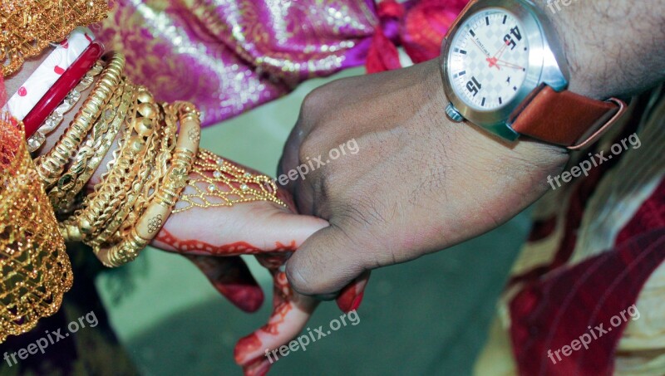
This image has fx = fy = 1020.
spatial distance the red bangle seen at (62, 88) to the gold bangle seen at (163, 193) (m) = 0.06
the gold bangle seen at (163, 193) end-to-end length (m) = 0.07
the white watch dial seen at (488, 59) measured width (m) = 0.04
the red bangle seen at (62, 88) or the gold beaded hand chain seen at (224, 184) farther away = gold beaded hand chain
